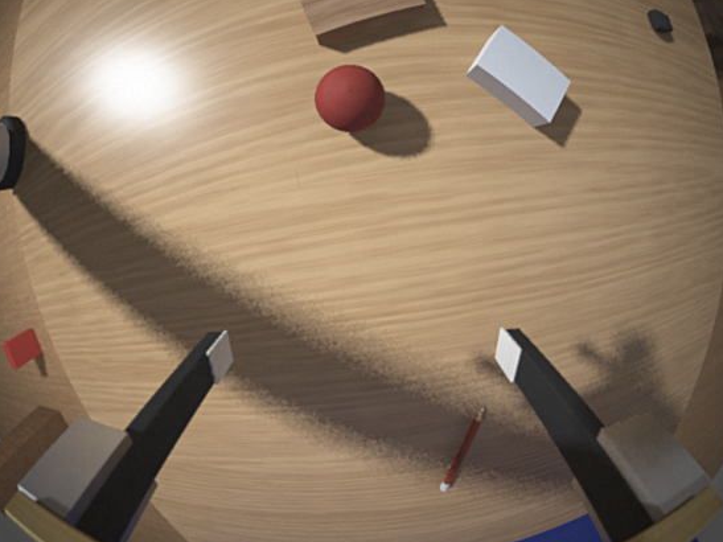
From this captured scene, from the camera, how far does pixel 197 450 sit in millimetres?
280

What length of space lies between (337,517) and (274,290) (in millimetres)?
305

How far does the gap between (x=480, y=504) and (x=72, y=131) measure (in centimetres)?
61.2

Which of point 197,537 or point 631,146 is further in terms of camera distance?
point 197,537

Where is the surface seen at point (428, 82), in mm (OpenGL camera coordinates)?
(47, 128, -186)

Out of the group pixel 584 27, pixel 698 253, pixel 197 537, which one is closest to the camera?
pixel 584 27

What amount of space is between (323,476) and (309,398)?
11.2cm

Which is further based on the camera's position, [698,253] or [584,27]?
[698,253]

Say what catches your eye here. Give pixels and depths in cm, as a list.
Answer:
- pencil (463,450): 26.2 cm
- ball (349,98): 15.3 cm
- block (518,77): 16.1 cm

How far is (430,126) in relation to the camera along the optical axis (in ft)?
0.640

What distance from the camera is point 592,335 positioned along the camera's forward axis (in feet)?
0.782

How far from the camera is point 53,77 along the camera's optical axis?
16.9 cm

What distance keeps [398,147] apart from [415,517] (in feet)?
1.341

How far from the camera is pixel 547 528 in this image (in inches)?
13.48

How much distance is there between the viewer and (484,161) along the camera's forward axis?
201 millimetres

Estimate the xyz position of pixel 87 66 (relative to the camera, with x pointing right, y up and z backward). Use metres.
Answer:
(-0.255, 0.191, -0.171)

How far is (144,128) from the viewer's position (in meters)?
0.192

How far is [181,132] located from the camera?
0.195 metres
